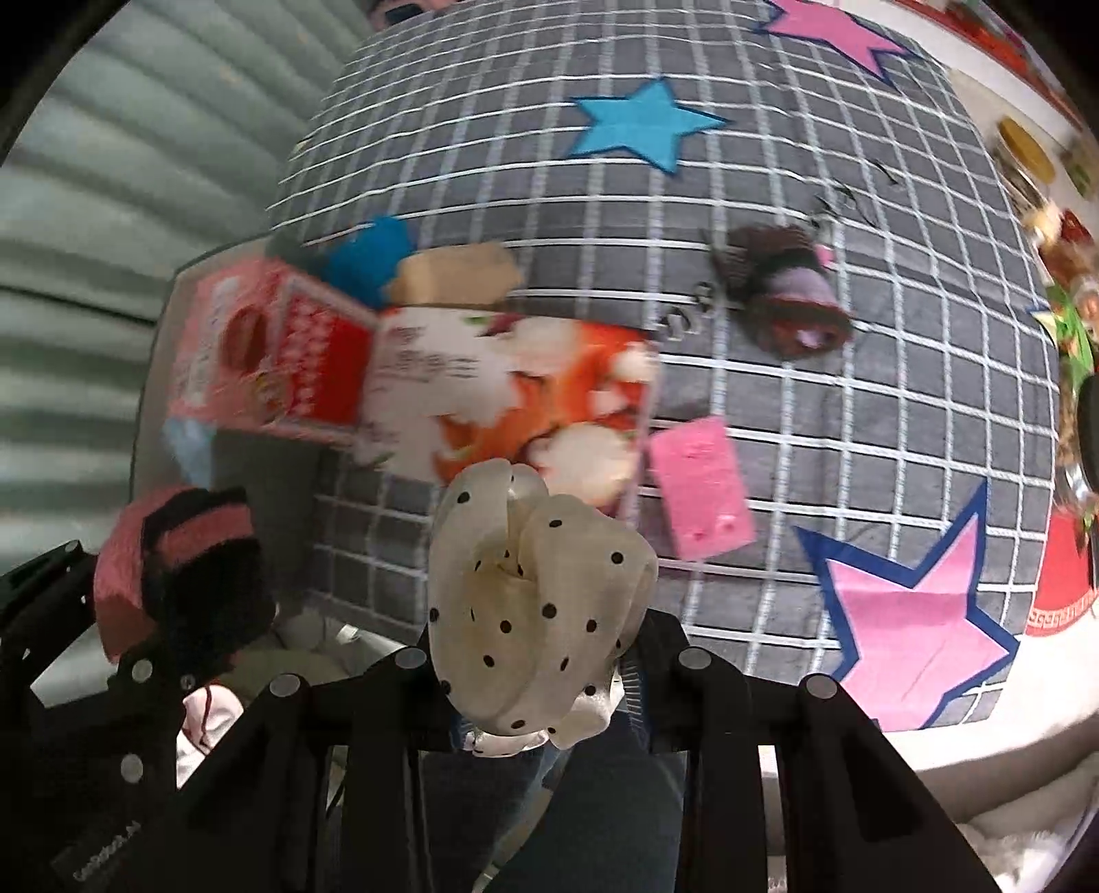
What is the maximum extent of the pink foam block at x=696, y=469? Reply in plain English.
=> Best guess, 0.070 metres.
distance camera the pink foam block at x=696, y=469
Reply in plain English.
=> Somewhere near 0.208 metres.
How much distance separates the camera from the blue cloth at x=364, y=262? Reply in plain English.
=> 0.232 metres or so.
